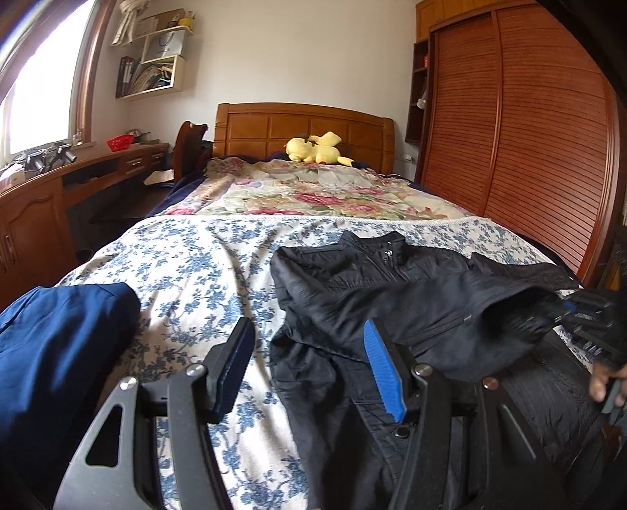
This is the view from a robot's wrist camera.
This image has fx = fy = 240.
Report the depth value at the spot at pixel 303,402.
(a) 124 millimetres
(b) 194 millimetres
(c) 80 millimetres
(b)

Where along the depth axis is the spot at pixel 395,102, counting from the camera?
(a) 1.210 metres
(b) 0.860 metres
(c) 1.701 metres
(c)

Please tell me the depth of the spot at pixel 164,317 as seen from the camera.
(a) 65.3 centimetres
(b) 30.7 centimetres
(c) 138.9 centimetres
(b)

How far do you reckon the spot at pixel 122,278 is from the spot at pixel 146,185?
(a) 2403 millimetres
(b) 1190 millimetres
(b)

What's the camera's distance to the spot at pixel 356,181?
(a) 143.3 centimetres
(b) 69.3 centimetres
(a)

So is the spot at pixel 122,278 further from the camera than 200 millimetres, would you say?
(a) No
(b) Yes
(b)

